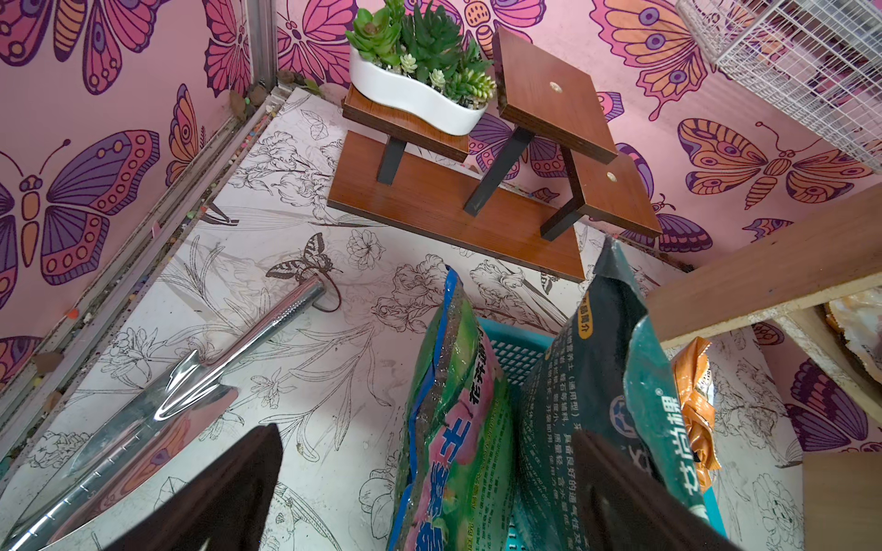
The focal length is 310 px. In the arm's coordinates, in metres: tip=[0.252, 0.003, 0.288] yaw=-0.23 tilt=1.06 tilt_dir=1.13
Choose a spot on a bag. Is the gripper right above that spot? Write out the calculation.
Bag: pixel (455, 490)
Going straight down, the gripper lands at: (332, 466)
Offset right in the picture ≈ 0.068 m
Offset up in the picture ≈ -0.016 m
Picture right, in the arm's axes = (cos(yaw), sin(yaw)) = (cos(-0.23), sin(-0.23)) = (0.974, -0.228)
Picture up, in the arm's axes = (-sin(yaw), cos(yaw)) = (0.228, 0.974)
Move = offset right · picture right + offset up · picture up = 0.068 · (0.974, -0.228) + (-0.016) · (0.228, 0.974) = (0.063, -0.031) m
Target = tip + move = (0.252, 0.003) + (0.063, -0.031) = (0.315, -0.028) m
Length of the move = √(0.063² + (-0.031)²) = 0.070 m
Lined up (within 0.02 m)? 0.070 ≥ 0.02, so no
